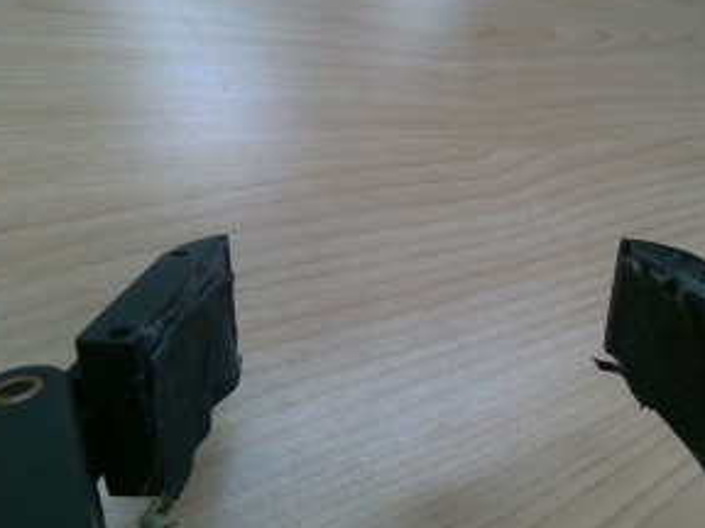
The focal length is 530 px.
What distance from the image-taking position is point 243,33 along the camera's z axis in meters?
0.210

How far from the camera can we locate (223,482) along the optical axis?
4.12 inches

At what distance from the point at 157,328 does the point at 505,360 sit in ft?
0.326

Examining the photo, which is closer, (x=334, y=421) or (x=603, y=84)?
(x=334, y=421)

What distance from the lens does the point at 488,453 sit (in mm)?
122

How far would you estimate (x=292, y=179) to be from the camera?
16.4 centimetres

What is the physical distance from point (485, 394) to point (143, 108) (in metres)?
0.133

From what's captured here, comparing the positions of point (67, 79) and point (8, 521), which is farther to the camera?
point (67, 79)

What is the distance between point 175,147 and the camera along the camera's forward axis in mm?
160

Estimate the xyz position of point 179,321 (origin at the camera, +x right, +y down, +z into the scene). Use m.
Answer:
(-0.023, 0.008, 0.072)

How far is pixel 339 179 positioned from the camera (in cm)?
17.0

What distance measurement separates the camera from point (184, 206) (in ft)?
0.480

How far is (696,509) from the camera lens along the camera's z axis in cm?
12.6

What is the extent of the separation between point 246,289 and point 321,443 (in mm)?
43

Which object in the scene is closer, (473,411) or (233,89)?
(473,411)

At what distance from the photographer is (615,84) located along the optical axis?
0.273 metres

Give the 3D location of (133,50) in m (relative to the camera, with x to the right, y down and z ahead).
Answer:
(-0.076, -0.074, 0.185)

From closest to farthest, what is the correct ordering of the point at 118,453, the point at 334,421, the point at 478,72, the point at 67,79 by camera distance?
1. the point at 118,453
2. the point at 334,421
3. the point at 67,79
4. the point at 478,72

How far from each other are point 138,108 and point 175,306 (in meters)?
0.116

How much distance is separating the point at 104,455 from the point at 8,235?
8.4cm

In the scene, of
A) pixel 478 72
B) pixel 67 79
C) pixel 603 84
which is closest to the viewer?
pixel 67 79

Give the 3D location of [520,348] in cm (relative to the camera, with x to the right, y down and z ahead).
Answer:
(4.6, 2.3, 14.4)

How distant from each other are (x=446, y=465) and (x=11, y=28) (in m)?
0.189
